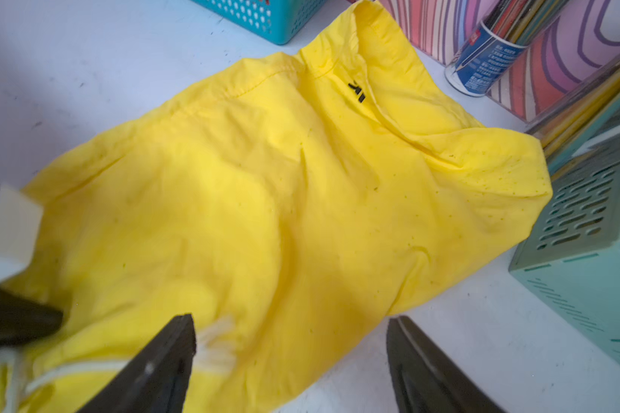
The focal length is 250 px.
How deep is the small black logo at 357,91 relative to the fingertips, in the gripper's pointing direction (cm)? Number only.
25.9
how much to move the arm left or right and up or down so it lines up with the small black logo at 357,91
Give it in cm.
6.7 to the right / 4.9 up
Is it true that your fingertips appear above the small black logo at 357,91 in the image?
no
